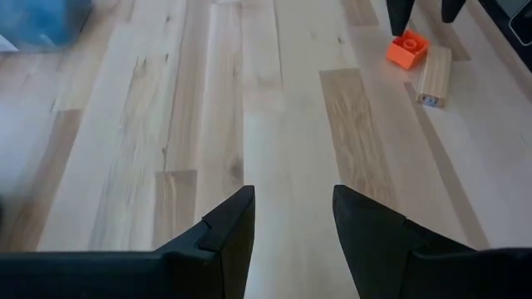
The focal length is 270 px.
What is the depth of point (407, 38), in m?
0.302
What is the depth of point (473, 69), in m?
0.301
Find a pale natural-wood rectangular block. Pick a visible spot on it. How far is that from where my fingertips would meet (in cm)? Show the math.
Where the fingertips would meet: at (293, 199), depth ≈ 11.0 cm
Pale natural-wood rectangular block: at (433, 90), depth ≈ 27.0 cm
Ahead = object depth − fingertip depth = 27.0 − 11.0 = 16.0 cm
Right of the fingertips ≈ 15.7 cm
Down from the fingertips ≈ -8.2 cm
Distance = √(ahead² + right² + down²) = √(16.0² + 15.7² + (-8.2)²) = 23.9 cm
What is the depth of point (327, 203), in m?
0.232
